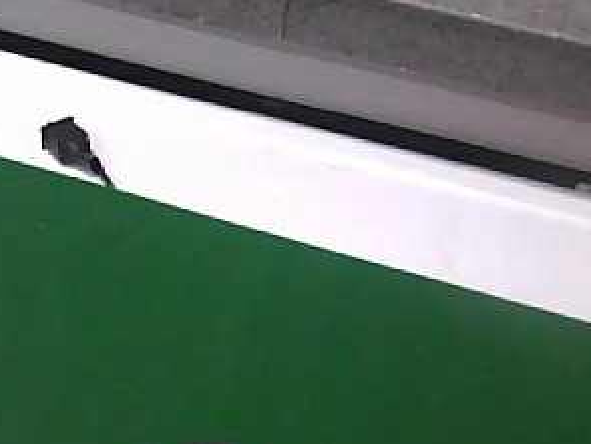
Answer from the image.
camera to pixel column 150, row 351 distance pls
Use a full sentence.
From where the picture was taken, pixel column 150, row 351 is about 353mm away.

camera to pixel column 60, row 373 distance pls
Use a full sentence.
From where the picture was taken, pixel column 60, row 373 is about 339mm away.

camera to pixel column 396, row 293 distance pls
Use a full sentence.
From where the picture was taken, pixel column 396, row 293 is about 393mm away.

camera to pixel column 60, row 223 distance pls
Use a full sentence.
From where the picture was taken, pixel column 60, row 223 is about 394mm away.

